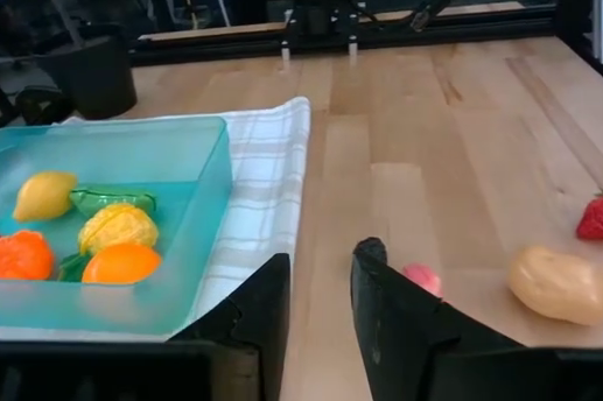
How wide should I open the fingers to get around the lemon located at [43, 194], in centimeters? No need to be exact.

Roughly 4 centimeters.

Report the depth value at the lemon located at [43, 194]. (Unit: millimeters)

Maybe 339 millimeters.

